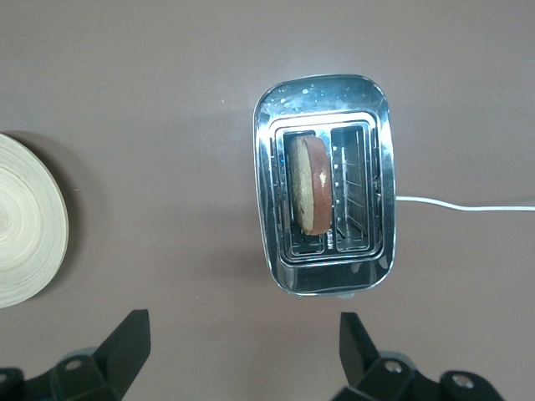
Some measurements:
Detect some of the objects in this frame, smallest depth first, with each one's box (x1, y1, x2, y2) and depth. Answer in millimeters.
bread slice: [289, 135, 332, 236], 312 mm
silver toaster: [254, 75, 395, 296], 348 mm
round white plate: [0, 134, 69, 307], 551 mm

